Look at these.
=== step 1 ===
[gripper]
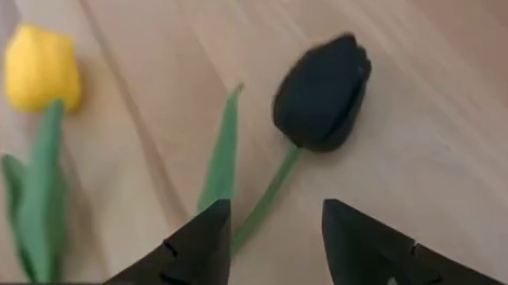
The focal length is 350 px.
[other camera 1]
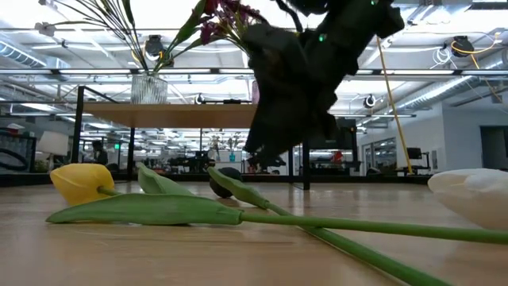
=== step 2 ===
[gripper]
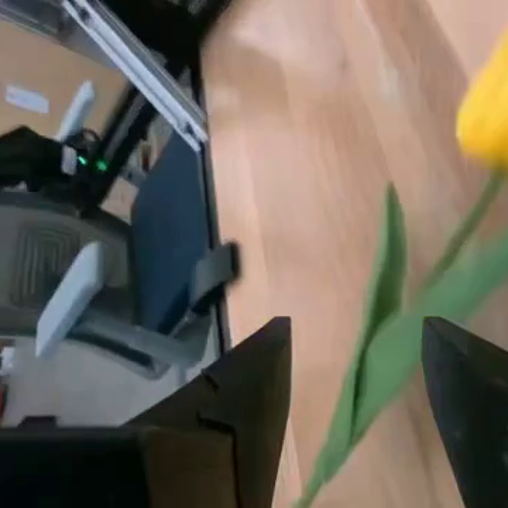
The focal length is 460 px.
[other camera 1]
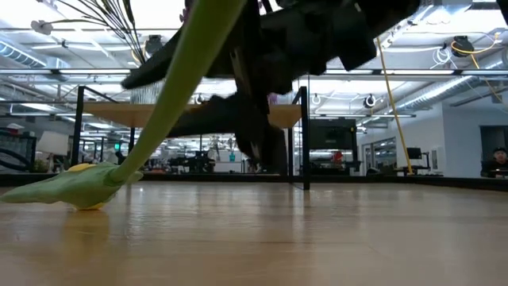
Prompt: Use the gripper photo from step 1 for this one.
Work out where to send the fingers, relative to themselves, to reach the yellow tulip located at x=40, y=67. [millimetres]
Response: The move is 113 mm left, 35 mm up and 85 mm forward.

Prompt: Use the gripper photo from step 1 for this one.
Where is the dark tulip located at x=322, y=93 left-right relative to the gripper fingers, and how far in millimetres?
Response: Something like 21 mm right.

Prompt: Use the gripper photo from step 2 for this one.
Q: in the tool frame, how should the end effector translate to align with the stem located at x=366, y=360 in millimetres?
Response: Move 9 mm right and 33 mm down.

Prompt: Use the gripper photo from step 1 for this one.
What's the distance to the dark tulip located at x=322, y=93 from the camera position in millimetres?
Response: Somewhere near 133 mm.

